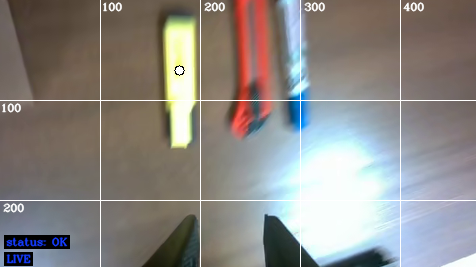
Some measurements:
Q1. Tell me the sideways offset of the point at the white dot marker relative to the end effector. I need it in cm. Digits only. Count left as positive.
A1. 5

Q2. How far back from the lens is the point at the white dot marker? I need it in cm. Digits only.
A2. 23

